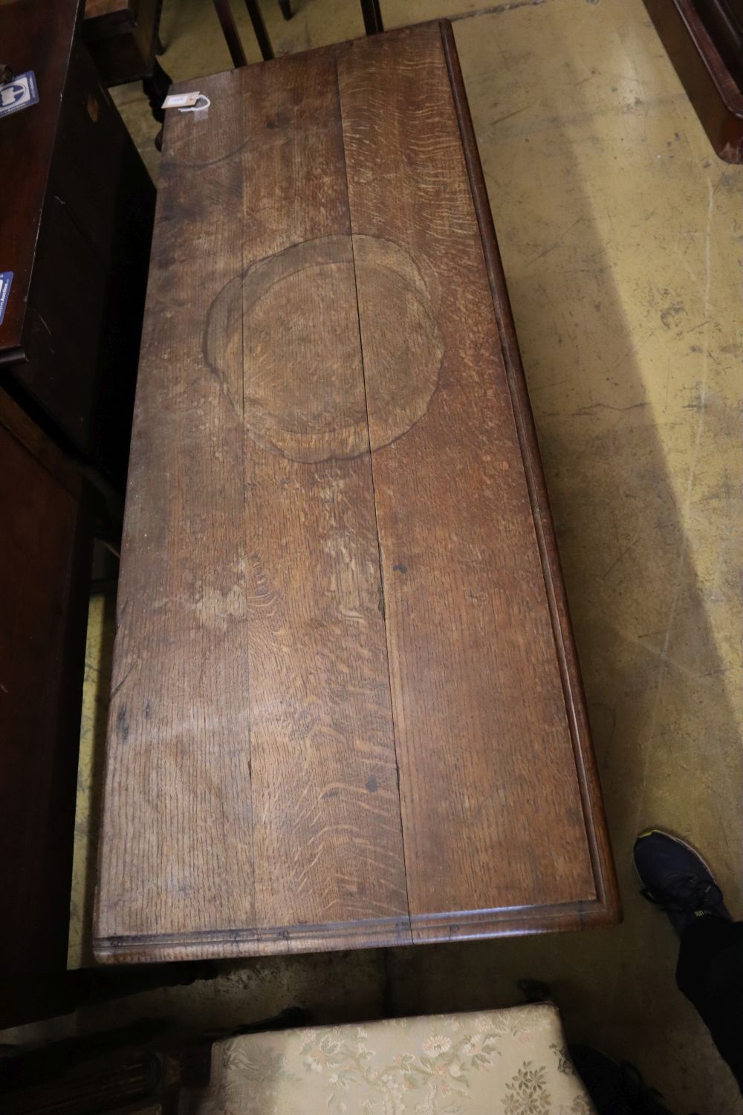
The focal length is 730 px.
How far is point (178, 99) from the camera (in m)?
1.680
